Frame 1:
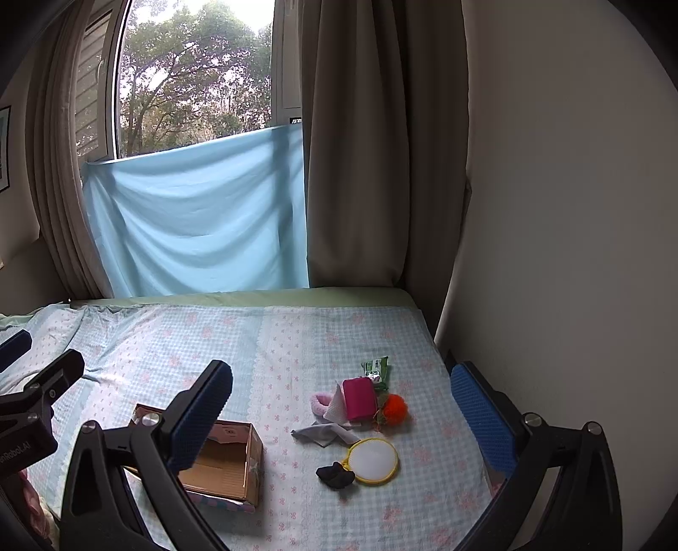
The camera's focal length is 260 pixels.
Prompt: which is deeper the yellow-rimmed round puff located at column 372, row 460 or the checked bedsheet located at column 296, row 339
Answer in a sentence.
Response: In this photo, of the yellow-rimmed round puff located at column 372, row 460 and the checked bedsheet located at column 296, row 339, the more distant one is the checked bedsheet.

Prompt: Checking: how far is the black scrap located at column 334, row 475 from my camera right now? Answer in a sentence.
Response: The black scrap located at column 334, row 475 appears at a camera distance of 425 mm.

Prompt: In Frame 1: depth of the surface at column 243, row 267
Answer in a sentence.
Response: Relative to the camera, the surface at column 243, row 267 sits at a depth of 1198 mm.

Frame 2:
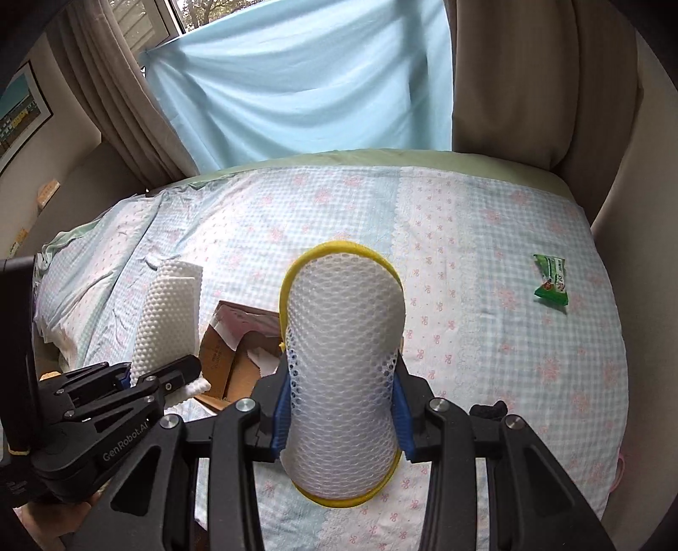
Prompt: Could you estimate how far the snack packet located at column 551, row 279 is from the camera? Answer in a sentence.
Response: The camera is separated from the snack packet located at column 551, row 279 by 360 mm.

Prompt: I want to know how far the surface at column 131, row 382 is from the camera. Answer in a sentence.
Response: The camera sees the surface at column 131, row 382 at a depth of 123 mm.

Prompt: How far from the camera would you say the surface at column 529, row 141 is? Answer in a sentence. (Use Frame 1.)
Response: The surface at column 529, row 141 is at a depth of 427 mm.

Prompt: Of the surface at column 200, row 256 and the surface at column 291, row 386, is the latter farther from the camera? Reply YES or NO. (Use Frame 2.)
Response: NO.

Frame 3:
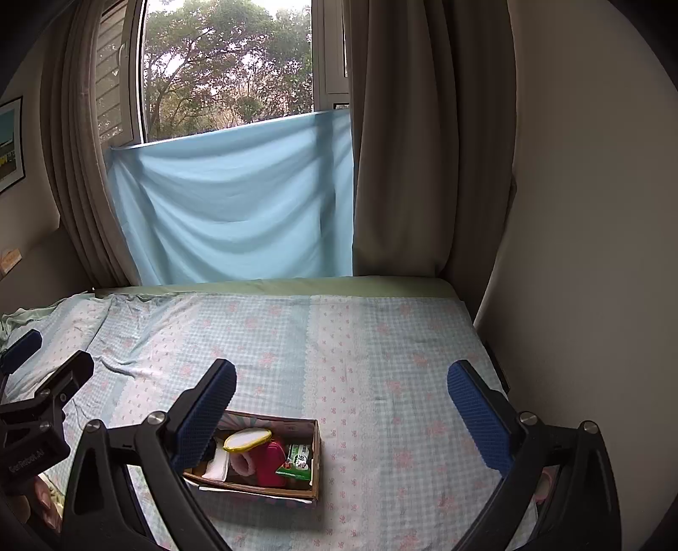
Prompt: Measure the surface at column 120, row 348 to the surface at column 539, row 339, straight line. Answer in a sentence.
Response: Between the surface at column 120, row 348 and the surface at column 539, row 339, the distance is 1464 mm.

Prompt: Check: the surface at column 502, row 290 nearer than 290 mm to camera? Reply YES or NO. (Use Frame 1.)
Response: NO.

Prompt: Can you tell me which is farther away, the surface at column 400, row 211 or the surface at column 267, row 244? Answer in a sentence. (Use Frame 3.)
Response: Out of the surface at column 400, row 211 and the surface at column 267, row 244, the one further from the camera is the surface at column 267, row 244.

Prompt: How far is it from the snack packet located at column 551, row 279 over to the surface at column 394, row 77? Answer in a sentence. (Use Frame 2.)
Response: Between the snack packet located at column 551, row 279 and the surface at column 394, row 77, the distance is 796 mm.

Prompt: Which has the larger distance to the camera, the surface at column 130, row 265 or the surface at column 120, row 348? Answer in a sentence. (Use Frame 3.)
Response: Out of the surface at column 130, row 265 and the surface at column 120, row 348, the one further from the camera is the surface at column 130, row 265.

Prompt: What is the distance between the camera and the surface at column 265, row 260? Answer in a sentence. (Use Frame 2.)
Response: The depth at the surface at column 265, row 260 is 586 mm.

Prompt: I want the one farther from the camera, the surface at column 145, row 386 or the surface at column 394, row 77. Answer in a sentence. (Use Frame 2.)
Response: Out of the surface at column 145, row 386 and the surface at column 394, row 77, the one further from the camera is the surface at column 394, row 77.

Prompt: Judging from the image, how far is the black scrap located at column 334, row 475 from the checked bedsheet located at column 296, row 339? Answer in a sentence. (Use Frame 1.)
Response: The distance from the black scrap located at column 334, row 475 to the checked bedsheet located at column 296, row 339 is 444 mm.

